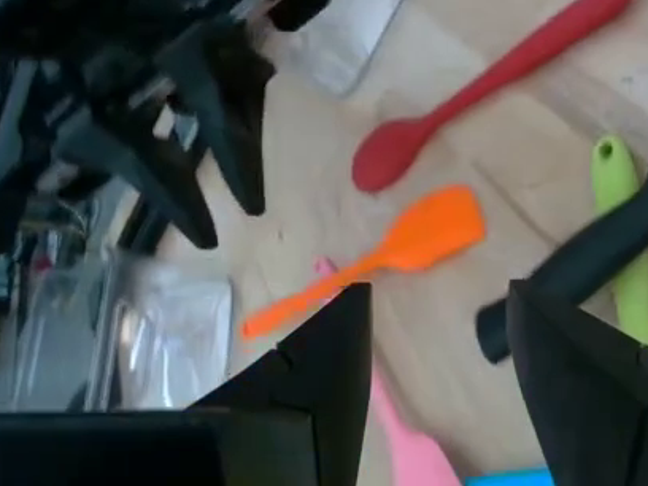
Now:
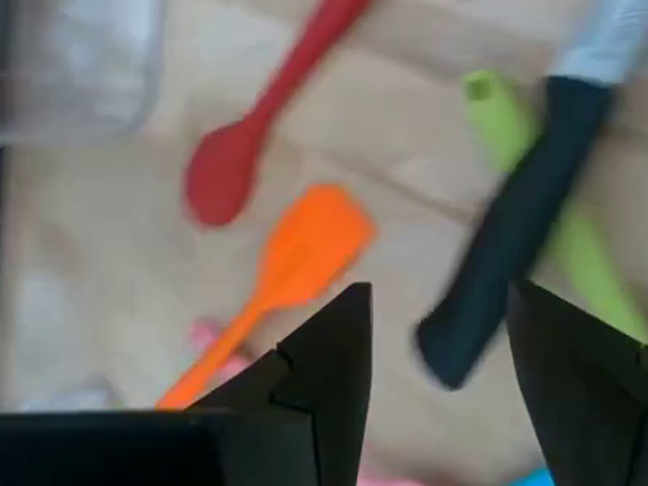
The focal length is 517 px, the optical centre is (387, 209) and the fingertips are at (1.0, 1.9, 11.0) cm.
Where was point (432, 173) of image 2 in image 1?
[545, 204]
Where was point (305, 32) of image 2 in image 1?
[494, 68]
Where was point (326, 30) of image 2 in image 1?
[510, 72]
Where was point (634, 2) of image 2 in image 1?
out of view
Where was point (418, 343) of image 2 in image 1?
[476, 325]
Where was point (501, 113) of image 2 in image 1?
[615, 173]
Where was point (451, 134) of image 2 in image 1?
[572, 178]
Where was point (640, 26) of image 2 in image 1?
out of view
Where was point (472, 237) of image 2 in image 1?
[548, 258]
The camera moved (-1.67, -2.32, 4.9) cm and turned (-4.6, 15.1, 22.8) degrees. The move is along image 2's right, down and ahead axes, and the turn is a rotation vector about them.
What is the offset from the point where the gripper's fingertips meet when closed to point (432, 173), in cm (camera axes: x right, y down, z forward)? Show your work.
In image 1: (545, 204)
Lens distortion: small
Without the rotation = (545, 204) rotated by (4.6, -15.1, -22.8) degrees = (386, 132)
Shift in x = 386 - 432 = -46 px
Pixels from centre = 386 - 387 = -1 px
Depth = (focal length · move right - pixels from centre · move ahead) / shift = (517 · (-1.67) - (-1) · 4.9) / (-46) = (-863.39 - (-4.9)) / (-46) = -858.49 / (-46) = 18.7 cm
Right of the camera = (x - centre x) · depth / focal length = (432 - 387) · 18.7 / 517 = 1.6 cm
Down from the camera = (y - centre y) · depth / focal length = (173 - 209) · 18.7 / 517 = -1.3 cm
From the fingertips = (right, down, depth) - fingertips = (1.6, -1.3, 18.7) - (1.0, 1.9, 11.0) = (0.6, -3.2, 7.7) cm
Would closing now pinch that exact spot? no
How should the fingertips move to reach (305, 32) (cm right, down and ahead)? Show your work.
In image 1: (494, 68)
Lens distortion: small
Without the rotation = (494, 68) rotated by (4.6, -15.1, -22.8) degrees = (288, 20)
Shift in x = 288 - 305 = -17 px
Pixels from centre = 288 - 387 = -99 px
Depth = (focal length · move right - pixels from centre · move ahead) / shift = (517 · (-1.67) - (-99) · 4.9) / (-17) = (-863.39 - (-485.1)) / (-17) = -378.29 / (-17) = 22.3 cm
Right of the camera = (x - centre x) · depth / focal length = (305 - 387) · 22.3 / 517 = -3.5 cm
Down from the camera = (y - centre y) · depth / focal length = (32 - 209) · 22.3 / 517 = -7.6 cm
From the fingertips = (right, down, depth) - fingertips = (-3.5, -7.6, 22.3) - (1.0, 1.9, 11.0) = (-4.5, -9.5, 11.3) cm
Would closing now pinch that exact spot? no
